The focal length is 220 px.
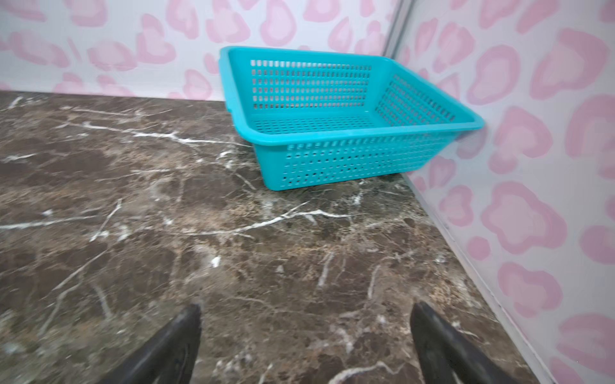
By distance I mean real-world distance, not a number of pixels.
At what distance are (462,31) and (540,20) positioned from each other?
0.103 m

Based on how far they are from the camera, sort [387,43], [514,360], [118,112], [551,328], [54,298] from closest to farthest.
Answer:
[54,298], [514,360], [551,328], [118,112], [387,43]

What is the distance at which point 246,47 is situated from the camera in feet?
1.180

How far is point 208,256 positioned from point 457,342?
8.77 inches

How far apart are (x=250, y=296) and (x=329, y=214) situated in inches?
5.38

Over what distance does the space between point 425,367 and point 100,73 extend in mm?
610

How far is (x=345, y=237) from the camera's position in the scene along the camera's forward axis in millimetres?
271

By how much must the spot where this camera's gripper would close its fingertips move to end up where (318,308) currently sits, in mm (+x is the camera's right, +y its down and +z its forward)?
(13, 57, 118)

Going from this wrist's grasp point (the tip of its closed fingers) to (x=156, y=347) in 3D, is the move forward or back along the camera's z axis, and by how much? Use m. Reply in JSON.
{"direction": "back", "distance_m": 0.026}

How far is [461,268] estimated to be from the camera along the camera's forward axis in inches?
10.46

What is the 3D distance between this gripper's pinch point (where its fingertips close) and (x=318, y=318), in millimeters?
129

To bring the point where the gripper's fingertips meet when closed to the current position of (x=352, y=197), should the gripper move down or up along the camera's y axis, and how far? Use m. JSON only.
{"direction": "up", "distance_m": 0.043}

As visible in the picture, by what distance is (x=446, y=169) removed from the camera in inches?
14.65

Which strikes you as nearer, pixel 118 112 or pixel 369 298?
pixel 369 298

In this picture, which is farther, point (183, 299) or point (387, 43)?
point (387, 43)

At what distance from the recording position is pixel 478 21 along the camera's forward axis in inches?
12.39

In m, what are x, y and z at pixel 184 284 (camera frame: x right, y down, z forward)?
(-0.118, 0.083, 0.209)

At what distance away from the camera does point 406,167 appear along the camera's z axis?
36.1 centimetres

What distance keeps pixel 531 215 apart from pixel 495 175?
0.063 metres

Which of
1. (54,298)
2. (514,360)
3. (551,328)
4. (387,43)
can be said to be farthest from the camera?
(387,43)

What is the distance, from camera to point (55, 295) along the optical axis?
0.615ft

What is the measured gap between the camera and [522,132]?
271mm

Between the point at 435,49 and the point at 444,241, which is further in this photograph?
the point at 435,49

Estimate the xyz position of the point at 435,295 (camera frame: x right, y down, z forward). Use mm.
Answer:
(143, 107, 239)

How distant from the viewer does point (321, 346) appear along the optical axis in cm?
19.2

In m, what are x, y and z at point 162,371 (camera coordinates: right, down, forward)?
(-0.046, 0.054, 0.070)

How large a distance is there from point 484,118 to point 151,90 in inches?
23.70
